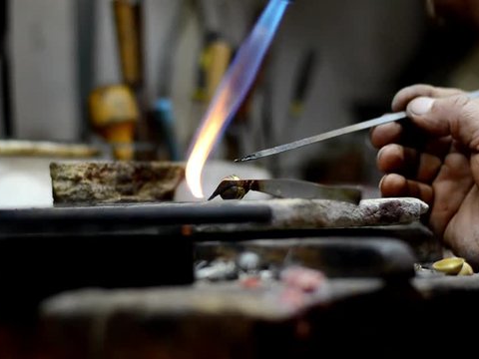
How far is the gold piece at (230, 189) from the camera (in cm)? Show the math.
Edge pixels: (208, 199), (252, 180)
Physical size across the view ~ 10.0 cm
Size in the image = sqrt((252 - 208)**2 + (199 - 180)**2) = 48 px
Focal length ~ 520 px
Distance = focal length * physical size / size in the image = 520 * 10.0 / 48 = 108.3 cm
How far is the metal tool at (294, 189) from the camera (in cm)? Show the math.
Edge pixels: (216, 188), (362, 192)
Physical size across the view ~ 28.3 cm
Size in the image = sqrt((362 - 216)**2 + (192 - 188)**2) = 146 px
Distance = focal length * physical size / size in the image = 520 * 28.3 / 146 = 100.8 cm
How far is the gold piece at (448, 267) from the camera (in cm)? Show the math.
Edge pixels: (432, 265), (463, 265)
Physical size across the view ~ 6.8 cm
Size in the image = 463 - 432 = 31 px
Distance = focal length * physical size / size in the image = 520 * 6.8 / 31 = 114.1 cm
